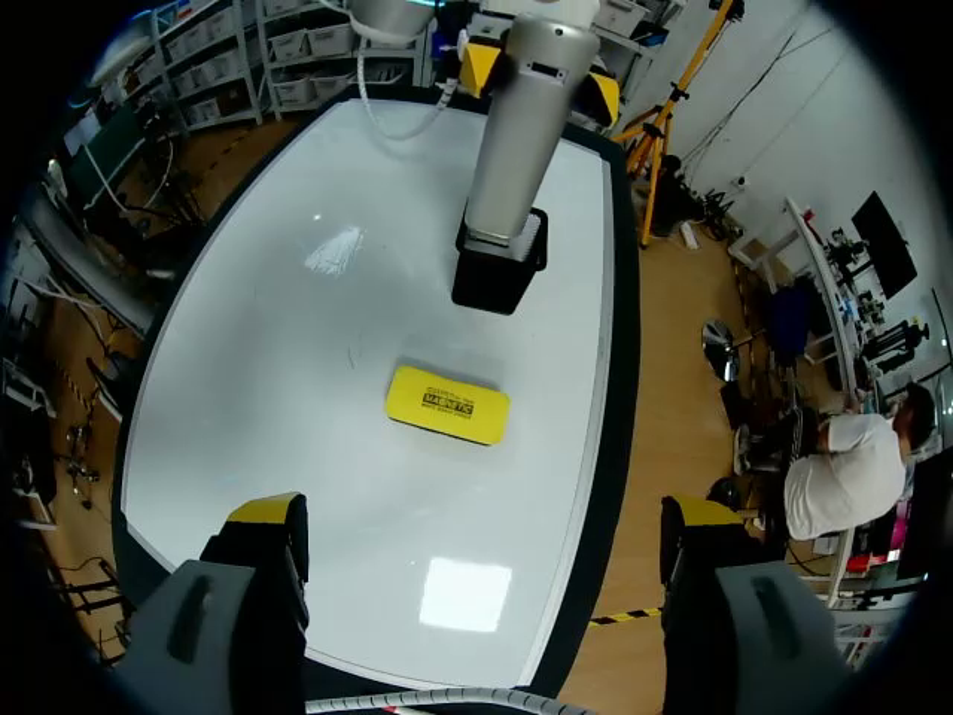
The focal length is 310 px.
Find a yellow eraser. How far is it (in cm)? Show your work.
Position in the image: (428, 401)
Edges: (389, 389), (505, 422)
Apparent span = √((505 - 389)² + (422 - 389)²) = 121 px
Physical span ≈ 10.8 cm
Depth = focal length × physical span / apparent span = 310 × 10.8 / 121 = 27.7 cm
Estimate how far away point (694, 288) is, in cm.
154.7
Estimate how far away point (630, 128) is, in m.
1.307
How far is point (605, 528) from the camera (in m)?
0.295
